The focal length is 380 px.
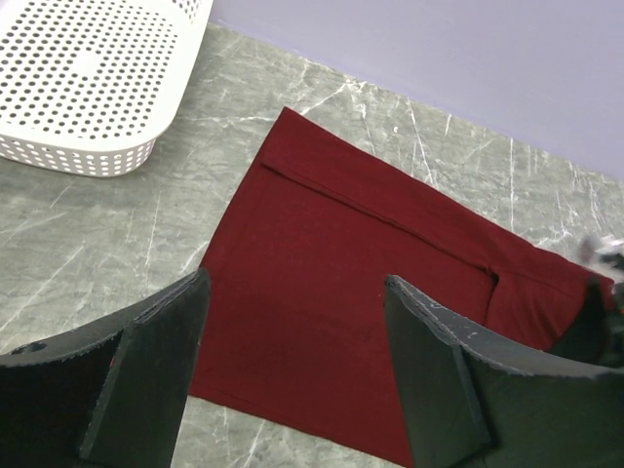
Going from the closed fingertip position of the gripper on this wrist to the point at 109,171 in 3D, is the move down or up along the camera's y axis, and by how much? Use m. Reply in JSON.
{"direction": "up", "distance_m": 0.083}

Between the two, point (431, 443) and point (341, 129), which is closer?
point (431, 443)

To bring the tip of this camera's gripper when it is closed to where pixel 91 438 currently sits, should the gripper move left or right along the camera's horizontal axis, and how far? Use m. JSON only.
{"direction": "left", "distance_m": 0.036}

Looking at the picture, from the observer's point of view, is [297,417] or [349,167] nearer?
[297,417]

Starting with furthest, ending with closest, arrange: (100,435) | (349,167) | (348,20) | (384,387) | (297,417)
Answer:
(348,20) > (349,167) > (384,387) > (297,417) > (100,435)

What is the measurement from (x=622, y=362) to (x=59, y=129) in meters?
0.609

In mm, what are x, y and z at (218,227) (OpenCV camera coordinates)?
(-101, -10, 422)

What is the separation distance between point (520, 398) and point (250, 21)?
63.7 cm

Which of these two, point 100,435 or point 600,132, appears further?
point 600,132

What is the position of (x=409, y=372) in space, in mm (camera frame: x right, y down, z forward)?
(29, 40, 112)

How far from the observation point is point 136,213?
395 mm

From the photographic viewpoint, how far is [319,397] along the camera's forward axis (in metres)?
0.383

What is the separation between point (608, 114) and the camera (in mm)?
691

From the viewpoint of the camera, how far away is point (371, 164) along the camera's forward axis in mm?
547

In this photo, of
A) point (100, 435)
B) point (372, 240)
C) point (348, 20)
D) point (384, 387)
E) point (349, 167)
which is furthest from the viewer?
point (348, 20)

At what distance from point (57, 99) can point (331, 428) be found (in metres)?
0.451

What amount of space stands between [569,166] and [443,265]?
0.481 metres

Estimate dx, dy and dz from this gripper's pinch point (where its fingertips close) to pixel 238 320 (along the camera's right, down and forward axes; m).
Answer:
(-0.067, 0.067, 0.236)

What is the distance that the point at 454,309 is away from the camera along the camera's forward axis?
49.7 cm

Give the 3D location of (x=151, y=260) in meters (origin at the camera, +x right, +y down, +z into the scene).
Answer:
(-0.159, 0.024, 0.381)

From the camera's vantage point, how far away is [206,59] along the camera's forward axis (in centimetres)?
52.9

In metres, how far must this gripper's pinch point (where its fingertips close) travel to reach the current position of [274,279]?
0.275

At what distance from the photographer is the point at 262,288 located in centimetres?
41.0

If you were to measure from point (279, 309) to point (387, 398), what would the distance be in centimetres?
15.1

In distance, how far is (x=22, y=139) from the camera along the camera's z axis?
0.300m

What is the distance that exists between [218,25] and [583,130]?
0.690 m

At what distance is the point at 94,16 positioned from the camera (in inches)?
18.91
